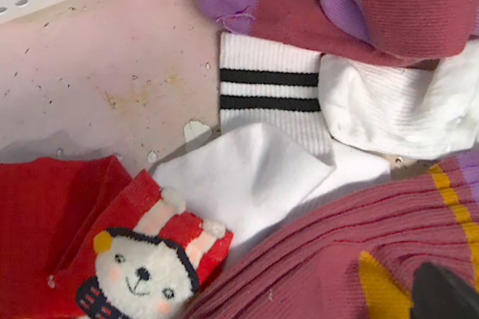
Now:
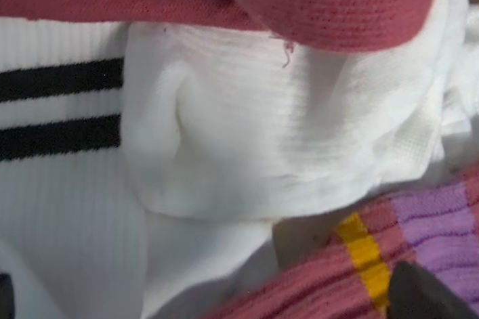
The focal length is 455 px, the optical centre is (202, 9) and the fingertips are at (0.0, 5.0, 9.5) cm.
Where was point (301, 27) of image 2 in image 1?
[412, 46]
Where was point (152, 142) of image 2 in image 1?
[337, 106]
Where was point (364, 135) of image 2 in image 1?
[440, 117]
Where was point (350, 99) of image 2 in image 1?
[433, 99]
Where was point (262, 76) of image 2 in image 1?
[387, 89]
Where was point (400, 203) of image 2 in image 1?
[459, 157]
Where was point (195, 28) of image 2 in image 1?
[354, 61]
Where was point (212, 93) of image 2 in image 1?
[364, 90]
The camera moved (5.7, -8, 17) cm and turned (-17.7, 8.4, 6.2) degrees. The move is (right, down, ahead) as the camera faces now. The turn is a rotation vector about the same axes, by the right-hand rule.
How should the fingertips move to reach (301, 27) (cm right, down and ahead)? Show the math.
Match in image 1: (412, 46)
Lens distortion: small
Corrected for the turn = (412, 46) rotated by (17.7, -8.4, -6.2) degrees = (335, -114)
Disparity in y = -114 - 27 = -141 px
Pixels from centre = -114 - 9 = -123 px
Depth = (focal length * move down - pixels from centre * move ahead) / disparity = (455 * (-8) - (-123) * 17) / (-141) = (-3640 - (-2091)) / (-141) = -1549 / (-141) = 11.0 cm
Right of the camera = (x - centre x) * depth / focal length = (301 - 202) * 11.0 / 455 = 2.4 cm
Down from the camera = (y - centre y) * depth / focal length = (27 - 9) * 11.0 / 455 = 0.4 cm
From the fingertips = (right, down, depth) - fingertips = (2.4, 0.4, 11.0) - (0.0, 5.0, 9.5) = (2.4, -4.6, 1.5) cm
Between the fingers? no
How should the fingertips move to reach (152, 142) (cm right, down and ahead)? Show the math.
Match in image 1: (337, 106)
Lens distortion: small
Corrected for the turn = (337, 106) rotated by (17.7, -8.4, -6.2) degrees = (267, -48)
Disparity in y = -48 - 142 = -190 px
Pixels from centre = -48 - 9 = -57 px
Depth = (focal length * move down - pixels from centre * move ahead) / disparity = (455 * (-8) - (-57) * 17) / (-190) = (-3640 - (-969)) / (-190) = -2671 / (-190) = 14.1 cm
Right of the camera: about -1.5 cm
Down from the camera: about 3.8 cm
From the fingertips = (right, down, depth) - fingertips = (-1.5, 3.8, 14.1) - (0.0, 5.0, 9.5) = (-1.5, -1.2, 4.6) cm
Between the fingers? no
